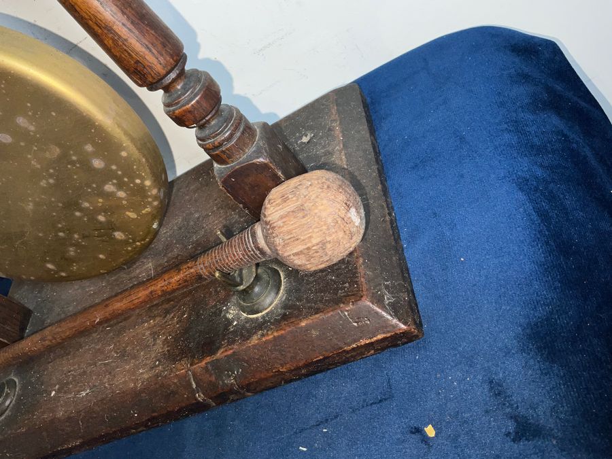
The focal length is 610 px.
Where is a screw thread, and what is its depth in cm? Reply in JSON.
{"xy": [235, 253], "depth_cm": 25.5}
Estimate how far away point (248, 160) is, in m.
0.260
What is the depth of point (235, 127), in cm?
25.6
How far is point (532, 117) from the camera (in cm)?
29.9
